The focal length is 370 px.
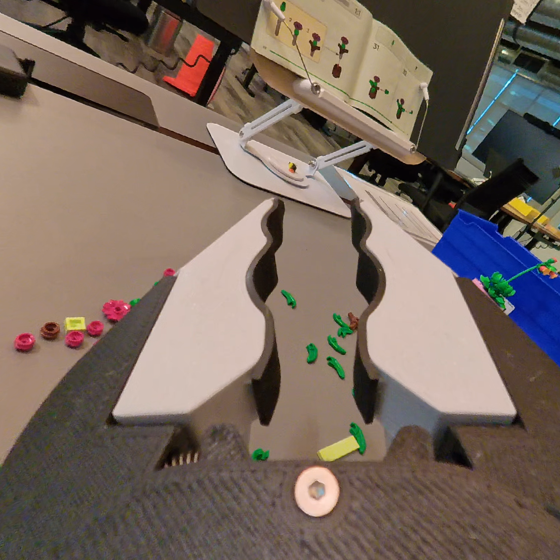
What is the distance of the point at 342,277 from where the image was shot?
1.339ft

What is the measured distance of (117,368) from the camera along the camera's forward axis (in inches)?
3.05

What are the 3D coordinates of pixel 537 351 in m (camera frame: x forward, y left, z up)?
(0.071, -0.052, -0.014)

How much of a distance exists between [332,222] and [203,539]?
48.6cm

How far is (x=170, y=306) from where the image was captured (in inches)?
3.53

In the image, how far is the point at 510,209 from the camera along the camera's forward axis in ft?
11.754

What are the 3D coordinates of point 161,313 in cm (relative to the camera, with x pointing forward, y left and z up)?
(8.8, 2.6, -0.6)

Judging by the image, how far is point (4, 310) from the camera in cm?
19.5

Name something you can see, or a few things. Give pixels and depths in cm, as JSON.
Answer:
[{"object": "grey table", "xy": [24, 202], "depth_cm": 25.1}]

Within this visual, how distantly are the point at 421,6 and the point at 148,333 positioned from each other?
0.535m

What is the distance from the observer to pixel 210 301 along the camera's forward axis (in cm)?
9.0

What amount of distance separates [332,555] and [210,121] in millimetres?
594

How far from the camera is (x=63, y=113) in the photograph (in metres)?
0.354

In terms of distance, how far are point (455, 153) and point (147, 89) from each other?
483 millimetres

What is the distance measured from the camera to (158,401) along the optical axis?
0.234 ft
